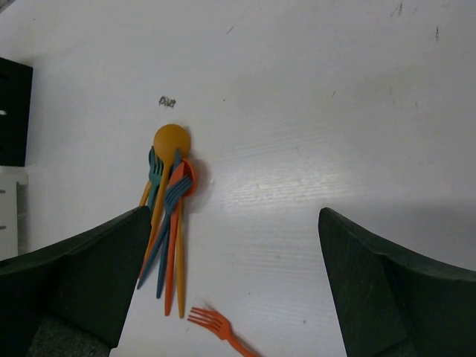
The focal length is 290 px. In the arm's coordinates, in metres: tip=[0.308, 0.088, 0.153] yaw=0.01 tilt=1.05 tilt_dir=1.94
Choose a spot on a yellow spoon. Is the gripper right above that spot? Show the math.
Yellow spoon: at (171, 137)
Spot straight below the gripper: (317, 207)
Gap right in the picture ≈ -0.156 m
Gap up in the picture ≈ 0.076 m
Picture right, in the arm's axes = (cos(yaw), sin(yaw)) = (cos(0.01), sin(0.01)) = (1.000, 0.010)
Picture up, in the arm's axes = (-sin(yaw), cos(yaw)) = (-0.010, 1.000)
Move = gap right × picture right + gap up × picture up = -0.156 × (1.000, 0.010) + 0.076 × (-0.010, 1.000) = (-0.157, 0.074) m
New position = tip + move = (0.308, 0.088) + (-0.157, 0.074) = (0.151, 0.162) m
Length of the move = √((-0.157)² + 0.074²) = 0.174 m
Lined up (within 0.02 m)? 0.174 ≥ 0.02, so no
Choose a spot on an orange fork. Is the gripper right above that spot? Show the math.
Orange fork: at (213, 321)
Spot straight below the gripper: (317, 207)
Gap right in the picture ≈ -0.116 m
Gap up in the picture ≈ -0.127 m
Picture right, in the arm's axes = (cos(yaw), sin(yaw)) = (cos(0.01), sin(0.01)) = (1.000, 0.010)
Picture up, in the arm's axes = (-sin(yaw), cos(yaw)) = (-0.010, 1.000)
Move = gap right × picture right + gap up × picture up = -0.116 × (1.000, 0.010) + (-0.127) × (-0.010, 1.000) = (-0.115, -0.128) m
New position = tip + move = (0.308, 0.088) + (-0.115, -0.128) = (0.193, -0.040) m
Length of the move = √((-0.115)² + (-0.128)²) = 0.172 m
Lined up (within 0.02 m)? 0.172 ≥ 0.02, so no
